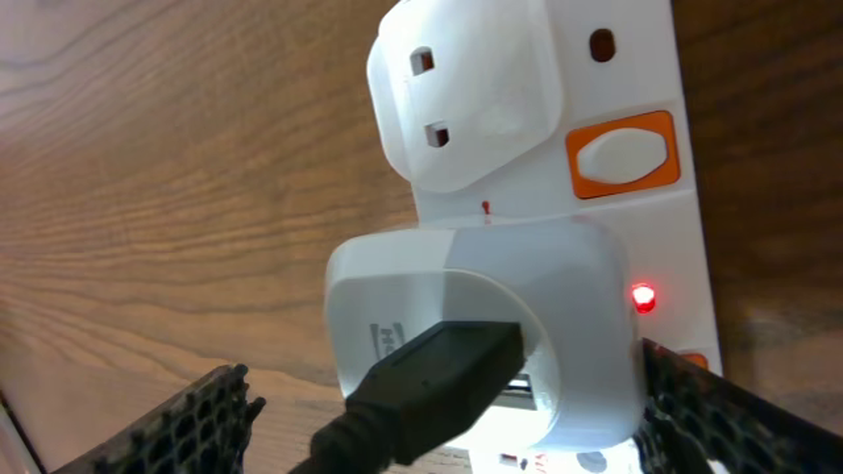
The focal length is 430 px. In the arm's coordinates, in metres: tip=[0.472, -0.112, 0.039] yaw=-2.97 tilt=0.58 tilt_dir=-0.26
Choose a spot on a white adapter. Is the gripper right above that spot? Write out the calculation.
White adapter: at (528, 100)
Going straight down, the gripper lands at: (501, 314)
Gap right in the picture ≈ 0.015 m
Gap up in the picture ≈ 0.063 m
Picture right, in the arm's axes = (cos(yaw), sin(yaw)) = (cos(-2.97), sin(-2.97)) = (-0.985, -0.171)
Picture up, in the arm's axes = (-sin(yaw), cos(yaw)) = (0.171, -0.985)
Move = gap right · picture right + gap up · picture up = 0.015 · (-0.985, -0.171) + 0.063 · (0.171, -0.985) = (-0.004, -0.065) m
Target = tip + move = (0.472, -0.112) + (-0.004, -0.065) = (0.468, -0.177) m
Distance to move = √((-0.004)² + (-0.065)²) = 0.065 m
Lined up (within 0.02 m)? 0.065 ≥ 0.02, so no
